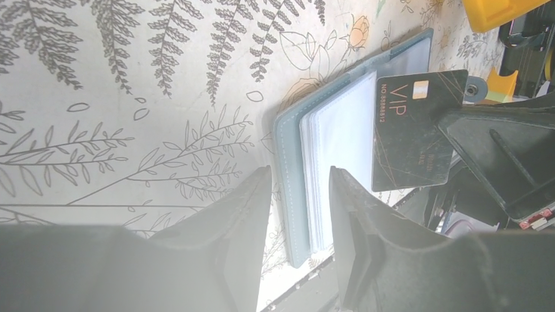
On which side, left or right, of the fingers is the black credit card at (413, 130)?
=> right
